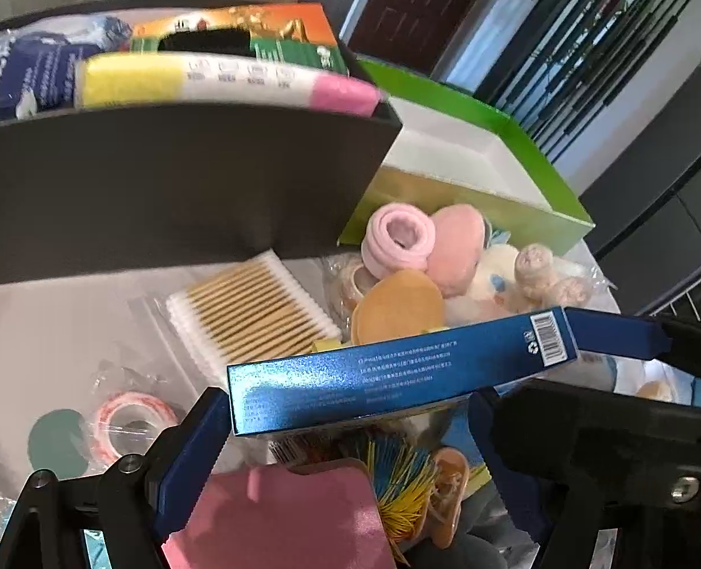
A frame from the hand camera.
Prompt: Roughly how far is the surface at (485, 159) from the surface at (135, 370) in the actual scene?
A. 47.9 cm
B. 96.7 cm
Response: A

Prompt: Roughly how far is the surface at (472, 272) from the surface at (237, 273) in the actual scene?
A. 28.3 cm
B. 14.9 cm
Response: B

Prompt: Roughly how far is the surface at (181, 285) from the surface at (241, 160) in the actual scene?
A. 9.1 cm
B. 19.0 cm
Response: A

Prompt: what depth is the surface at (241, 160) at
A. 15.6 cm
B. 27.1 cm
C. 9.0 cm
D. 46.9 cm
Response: A

